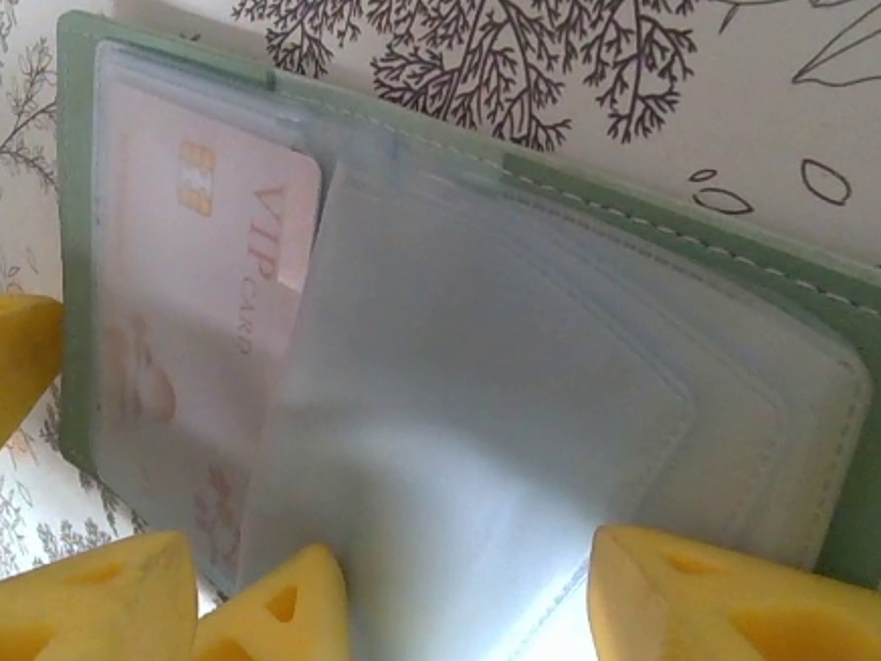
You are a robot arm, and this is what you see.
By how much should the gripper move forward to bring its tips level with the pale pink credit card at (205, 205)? approx. 58 millimeters
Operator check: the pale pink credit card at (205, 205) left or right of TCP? left
